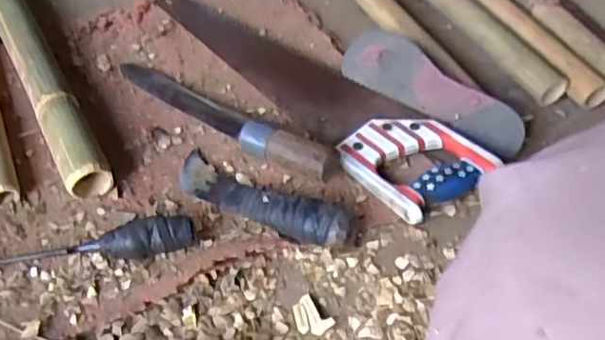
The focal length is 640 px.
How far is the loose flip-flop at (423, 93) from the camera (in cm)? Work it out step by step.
Edges: (349, 44), (525, 135)
True size ≈ 23.5 cm
Size in the image = sqrt((525 - 349)^2 + (135 - 44)^2) = 198 px
Distance = focal length * true size / size in the image = 640 * 23.5 / 198 = 76.0 cm
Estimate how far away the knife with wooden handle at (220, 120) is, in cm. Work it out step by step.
Edges: (123, 75), (336, 172)
True size ≈ 27.2 cm
Size in the image = sqrt((336 - 123)^2 + (172 - 75)^2) = 234 px
Distance = focal length * true size / size in the image = 640 * 27.2 / 234 = 74.4 cm
